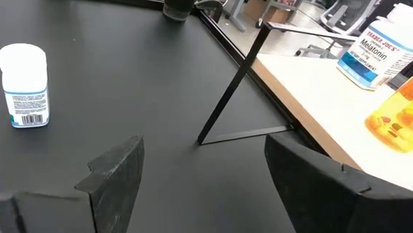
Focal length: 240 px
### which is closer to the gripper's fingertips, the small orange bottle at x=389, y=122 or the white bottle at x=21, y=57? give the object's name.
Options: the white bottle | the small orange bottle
the small orange bottle

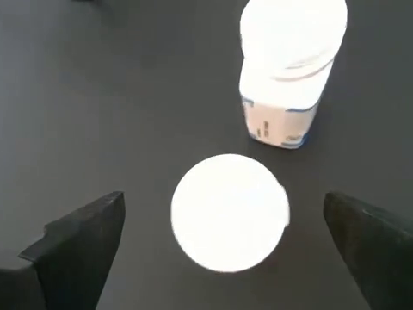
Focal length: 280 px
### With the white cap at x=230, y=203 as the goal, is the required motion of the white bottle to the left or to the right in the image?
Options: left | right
left

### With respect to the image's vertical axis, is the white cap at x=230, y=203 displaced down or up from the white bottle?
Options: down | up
down

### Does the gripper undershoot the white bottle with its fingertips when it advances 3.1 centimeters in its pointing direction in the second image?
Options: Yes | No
No

